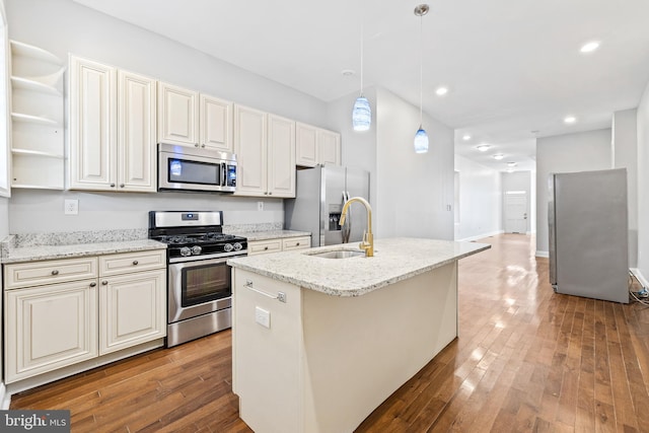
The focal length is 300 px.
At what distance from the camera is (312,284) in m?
1.21

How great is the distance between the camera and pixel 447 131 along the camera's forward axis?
242 inches

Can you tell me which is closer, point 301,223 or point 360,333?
point 360,333

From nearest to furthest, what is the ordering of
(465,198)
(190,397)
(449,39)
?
(190,397), (449,39), (465,198)

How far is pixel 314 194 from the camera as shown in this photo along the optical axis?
12.0 feet

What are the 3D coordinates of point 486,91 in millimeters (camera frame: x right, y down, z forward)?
(2335, -1800, 4363)

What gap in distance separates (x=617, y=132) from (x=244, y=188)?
20.9 feet

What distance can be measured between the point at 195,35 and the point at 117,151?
1405mm

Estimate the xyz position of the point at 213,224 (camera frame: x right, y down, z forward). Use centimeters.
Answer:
(-123, 9, 336)

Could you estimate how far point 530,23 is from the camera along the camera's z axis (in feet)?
9.11

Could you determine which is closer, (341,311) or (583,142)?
(341,311)

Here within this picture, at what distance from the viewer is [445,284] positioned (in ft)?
8.27

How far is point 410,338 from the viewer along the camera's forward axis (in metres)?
2.07

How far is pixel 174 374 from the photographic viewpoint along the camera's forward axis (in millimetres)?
2150

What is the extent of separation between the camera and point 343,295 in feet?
3.65

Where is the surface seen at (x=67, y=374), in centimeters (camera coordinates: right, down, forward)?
(-180, 110, 211)

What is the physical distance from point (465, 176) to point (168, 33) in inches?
368

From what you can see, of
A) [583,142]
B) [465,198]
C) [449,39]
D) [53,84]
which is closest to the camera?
[53,84]

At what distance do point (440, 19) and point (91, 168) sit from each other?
3220 millimetres

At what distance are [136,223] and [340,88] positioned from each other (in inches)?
119

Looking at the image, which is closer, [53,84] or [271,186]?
[53,84]

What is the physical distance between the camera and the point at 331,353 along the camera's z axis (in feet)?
4.82

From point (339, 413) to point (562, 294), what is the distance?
13.4ft
